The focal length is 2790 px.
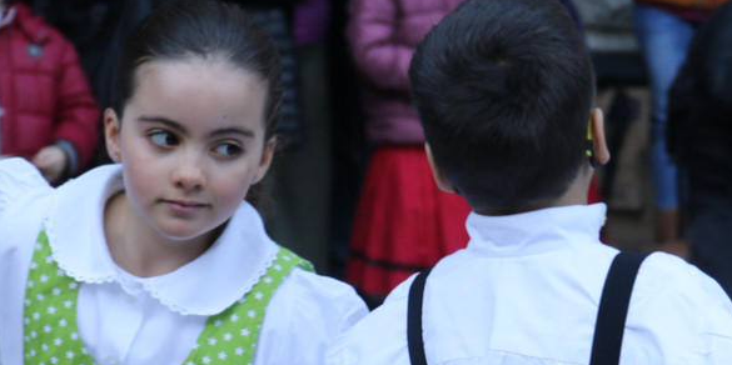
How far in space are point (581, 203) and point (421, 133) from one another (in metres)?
4.59

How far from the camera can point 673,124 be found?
883 centimetres

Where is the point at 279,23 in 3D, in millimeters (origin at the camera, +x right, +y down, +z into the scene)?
(-247, -456, 7985)

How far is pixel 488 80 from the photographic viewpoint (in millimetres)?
3465

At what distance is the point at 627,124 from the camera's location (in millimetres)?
10645

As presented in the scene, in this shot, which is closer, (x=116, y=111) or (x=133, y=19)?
(x=116, y=111)

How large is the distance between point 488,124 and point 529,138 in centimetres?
6

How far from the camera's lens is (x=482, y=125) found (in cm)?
349

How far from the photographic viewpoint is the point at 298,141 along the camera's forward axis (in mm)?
8182

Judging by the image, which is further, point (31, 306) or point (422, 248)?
point (422, 248)

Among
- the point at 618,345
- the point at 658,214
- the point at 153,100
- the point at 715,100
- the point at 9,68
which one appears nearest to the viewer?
the point at 618,345

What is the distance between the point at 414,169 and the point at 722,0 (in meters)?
1.69

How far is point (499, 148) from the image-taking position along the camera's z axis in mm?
3494

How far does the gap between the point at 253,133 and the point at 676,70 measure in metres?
5.53

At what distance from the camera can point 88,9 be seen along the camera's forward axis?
7631 mm

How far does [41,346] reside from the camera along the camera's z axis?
4183mm

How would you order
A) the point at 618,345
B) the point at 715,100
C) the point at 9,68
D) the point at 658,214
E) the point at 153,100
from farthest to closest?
the point at 658,214
the point at 715,100
the point at 9,68
the point at 153,100
the point at 618,345

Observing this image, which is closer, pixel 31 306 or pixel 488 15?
pixel 488 15

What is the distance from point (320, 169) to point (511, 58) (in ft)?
17.0

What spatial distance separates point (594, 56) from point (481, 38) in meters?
7.47

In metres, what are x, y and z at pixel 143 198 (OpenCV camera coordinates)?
(-0.32, 0.02, 4.08)

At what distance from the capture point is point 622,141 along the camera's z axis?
35.0ft

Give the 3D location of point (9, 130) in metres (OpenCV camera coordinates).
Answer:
(-0.89, -0.13, 7.01)
